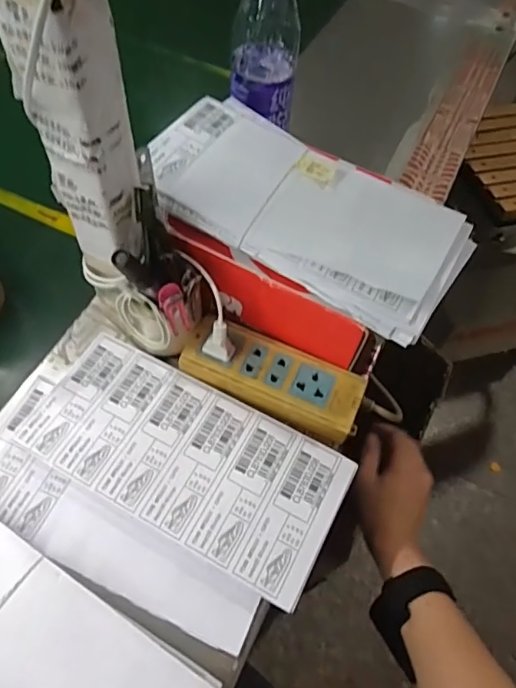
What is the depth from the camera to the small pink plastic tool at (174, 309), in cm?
40.4
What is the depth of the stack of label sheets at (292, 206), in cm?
40.7
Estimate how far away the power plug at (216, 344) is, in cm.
41.6
